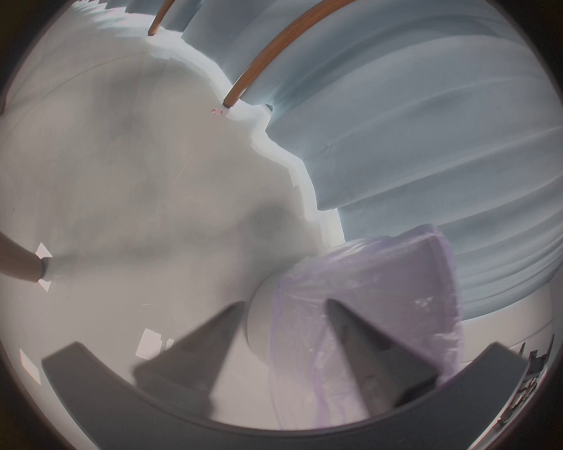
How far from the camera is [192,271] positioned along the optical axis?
0.172m

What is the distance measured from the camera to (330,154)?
14.30 inches

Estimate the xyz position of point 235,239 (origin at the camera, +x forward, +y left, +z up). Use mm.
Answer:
(233, 72, -21)

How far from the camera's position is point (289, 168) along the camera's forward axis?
1.334 ft

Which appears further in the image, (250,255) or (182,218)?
(250,255)

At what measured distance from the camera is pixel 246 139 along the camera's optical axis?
0.306 m

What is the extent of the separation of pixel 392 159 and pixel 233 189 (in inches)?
13.04

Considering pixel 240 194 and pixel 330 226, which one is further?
pixel 330 226

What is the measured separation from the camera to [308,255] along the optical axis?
37.1 centimetres

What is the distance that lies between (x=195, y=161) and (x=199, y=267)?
0.161 meters

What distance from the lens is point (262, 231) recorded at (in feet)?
0.914

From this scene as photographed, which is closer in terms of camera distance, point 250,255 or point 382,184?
point 250,255

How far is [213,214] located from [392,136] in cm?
39.3

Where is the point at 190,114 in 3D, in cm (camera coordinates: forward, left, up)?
(21.1, 16.6, 20.3)

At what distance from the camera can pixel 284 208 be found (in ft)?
1.128

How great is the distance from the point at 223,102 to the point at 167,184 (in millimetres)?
245

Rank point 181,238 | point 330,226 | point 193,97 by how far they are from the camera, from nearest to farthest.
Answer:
point 181,238 → point 193,97 → point 330,226

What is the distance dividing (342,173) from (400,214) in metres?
0.212

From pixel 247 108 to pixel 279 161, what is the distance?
0.564 feet

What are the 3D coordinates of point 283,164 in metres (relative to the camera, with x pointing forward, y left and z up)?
(0.387, -0.005, 0.163)

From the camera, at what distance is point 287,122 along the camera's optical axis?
0.946 feet

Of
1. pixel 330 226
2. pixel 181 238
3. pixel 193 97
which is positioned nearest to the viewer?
pixel 181 238

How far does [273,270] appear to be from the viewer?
0.273 metres
